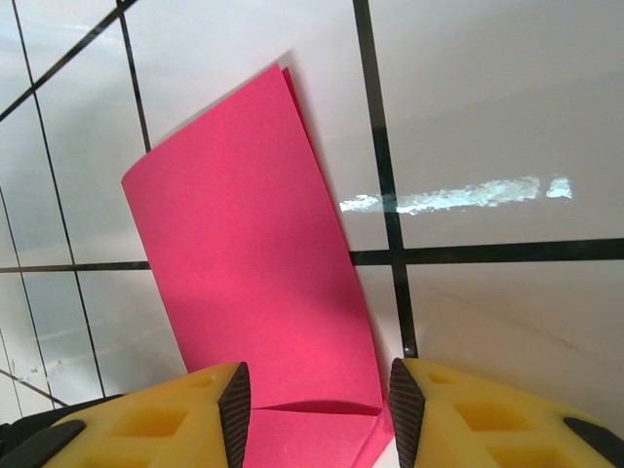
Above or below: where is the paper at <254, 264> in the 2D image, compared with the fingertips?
Above.
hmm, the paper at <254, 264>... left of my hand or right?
Left.
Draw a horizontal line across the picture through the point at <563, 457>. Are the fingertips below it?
No.
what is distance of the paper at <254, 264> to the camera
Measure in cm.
12.5 cm.
